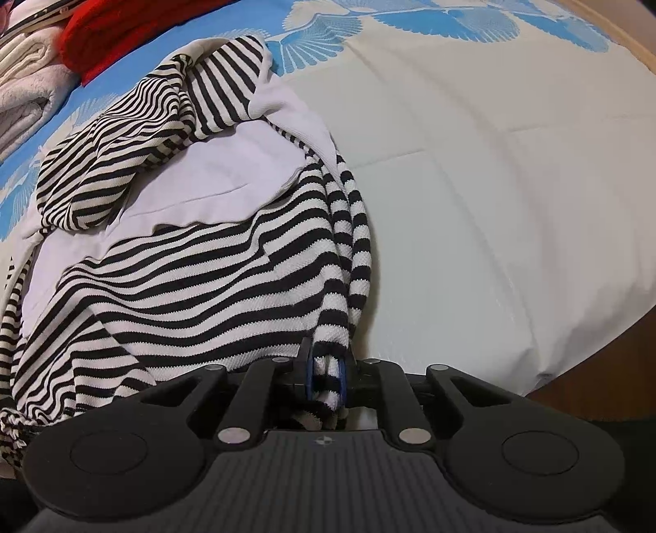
Q1. Give me the range from the camera to point (464, 132).
A1. 22 centimeters.

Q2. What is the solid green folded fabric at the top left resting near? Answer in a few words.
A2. It's red, not green; near folded white fabrics.

Q3. The spot seen at (135, 135) vs point (295, 324): is the first one farther from the camera? Return a boolean.
A3. True

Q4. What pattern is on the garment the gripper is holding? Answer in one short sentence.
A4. It has black and white stripes.

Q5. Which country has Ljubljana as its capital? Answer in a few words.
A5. Slovenia

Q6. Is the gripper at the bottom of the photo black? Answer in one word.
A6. Yes

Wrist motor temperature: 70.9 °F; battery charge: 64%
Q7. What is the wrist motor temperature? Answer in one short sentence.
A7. The wrist motor temperature is 70.9 °F.

